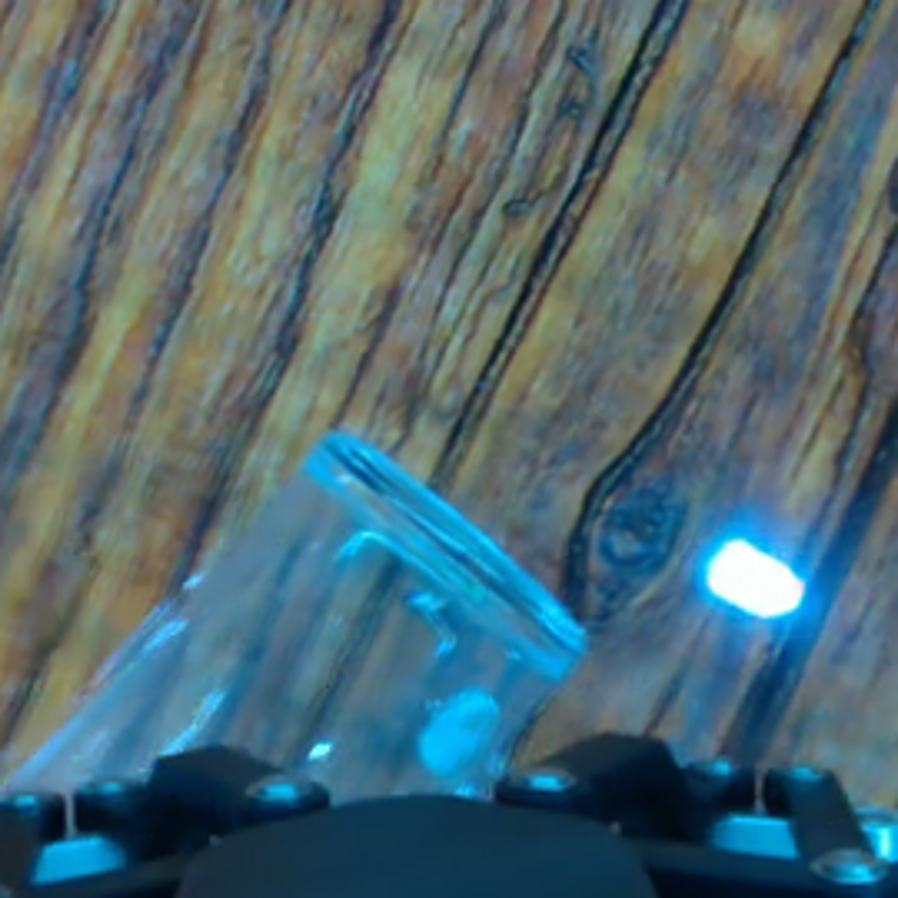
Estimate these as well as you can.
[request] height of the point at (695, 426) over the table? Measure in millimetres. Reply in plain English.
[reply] It's 0mm up.
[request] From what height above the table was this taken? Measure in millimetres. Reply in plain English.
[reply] The camera is at 361mm.
